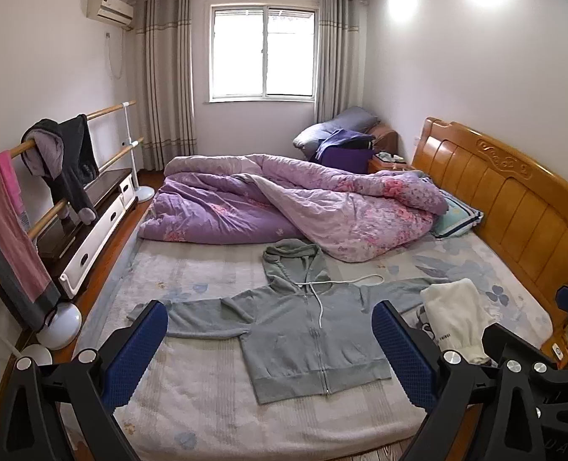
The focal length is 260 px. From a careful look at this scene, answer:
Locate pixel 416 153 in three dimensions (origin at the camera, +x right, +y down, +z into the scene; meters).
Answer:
(1.173, -0.671, 2.004)

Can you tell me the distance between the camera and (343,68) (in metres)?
2.745

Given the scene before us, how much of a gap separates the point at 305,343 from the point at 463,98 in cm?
196.9

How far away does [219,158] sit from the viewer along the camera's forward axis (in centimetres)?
161.2

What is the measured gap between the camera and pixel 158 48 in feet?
7.334

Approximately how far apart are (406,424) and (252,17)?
147.87 inches

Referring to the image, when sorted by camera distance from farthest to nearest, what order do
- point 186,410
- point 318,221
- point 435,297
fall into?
point 318,221 → point 435,297 → point 186,410

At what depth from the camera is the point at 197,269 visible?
101.4 centimetres

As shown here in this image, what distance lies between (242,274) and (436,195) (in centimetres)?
111.5

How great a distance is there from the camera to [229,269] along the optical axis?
103.3 centimetres

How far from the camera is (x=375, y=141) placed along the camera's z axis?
2.467 m

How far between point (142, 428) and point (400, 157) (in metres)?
2.861

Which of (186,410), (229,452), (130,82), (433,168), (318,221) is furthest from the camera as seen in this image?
(130,82)

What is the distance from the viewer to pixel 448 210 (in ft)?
4.505

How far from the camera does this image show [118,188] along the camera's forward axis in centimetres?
196.1

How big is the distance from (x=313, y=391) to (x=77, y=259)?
1611 millimetres

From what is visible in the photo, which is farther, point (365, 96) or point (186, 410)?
point (365, 96)

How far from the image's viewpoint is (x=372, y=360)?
2.285 feet

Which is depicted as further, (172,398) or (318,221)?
(318,221)

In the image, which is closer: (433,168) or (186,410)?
(186,410)

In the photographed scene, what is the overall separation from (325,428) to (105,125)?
2.927 m

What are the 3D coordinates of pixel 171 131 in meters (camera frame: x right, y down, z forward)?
(-1.396, -1.248, 2.886)

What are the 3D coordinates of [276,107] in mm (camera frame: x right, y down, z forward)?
(-75, -1560, 3030)
